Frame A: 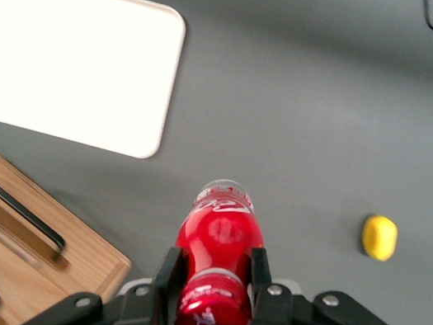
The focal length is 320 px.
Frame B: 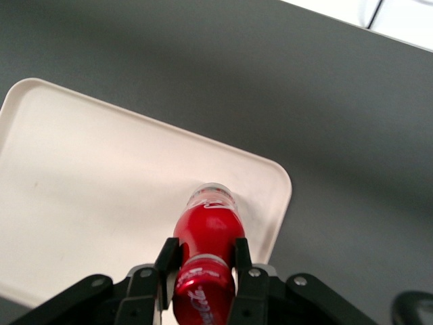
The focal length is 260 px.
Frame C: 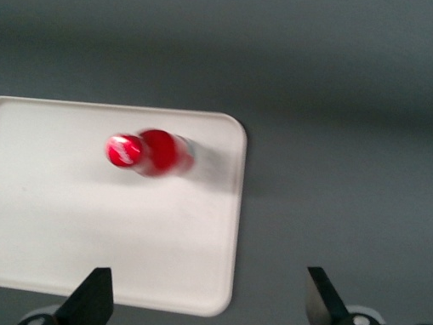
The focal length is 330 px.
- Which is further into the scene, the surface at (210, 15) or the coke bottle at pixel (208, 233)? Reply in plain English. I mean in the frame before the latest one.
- the surface at (210, 15)
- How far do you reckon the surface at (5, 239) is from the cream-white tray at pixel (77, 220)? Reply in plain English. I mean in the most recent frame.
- About 11.0 cm, straight-line.
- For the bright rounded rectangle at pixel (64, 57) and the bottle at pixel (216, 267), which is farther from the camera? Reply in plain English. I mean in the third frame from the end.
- The bright rounded rectangle is more distant.
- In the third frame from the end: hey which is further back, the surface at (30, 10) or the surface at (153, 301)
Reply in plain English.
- It would be the surface at (30, 10).
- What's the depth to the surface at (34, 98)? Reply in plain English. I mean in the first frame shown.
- I'd say 57.8 cm.
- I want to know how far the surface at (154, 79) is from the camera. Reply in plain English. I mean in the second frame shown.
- Approximately 33.8 cm.
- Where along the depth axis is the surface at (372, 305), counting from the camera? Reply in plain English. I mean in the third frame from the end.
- Looks like 62.2 cm.
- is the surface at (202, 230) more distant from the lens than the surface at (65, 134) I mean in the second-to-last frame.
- No.
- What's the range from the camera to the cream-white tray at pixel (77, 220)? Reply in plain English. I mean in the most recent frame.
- Maybe 46.0 cm.
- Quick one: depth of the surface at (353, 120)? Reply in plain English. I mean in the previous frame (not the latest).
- Approximately 33.4 cm.
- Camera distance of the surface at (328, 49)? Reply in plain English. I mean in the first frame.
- It's 54.5 cm away.
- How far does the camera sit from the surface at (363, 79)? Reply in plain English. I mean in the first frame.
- Around 55.0 cm.
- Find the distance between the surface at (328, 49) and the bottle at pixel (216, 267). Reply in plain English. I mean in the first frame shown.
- Roughly 52.1 cm.
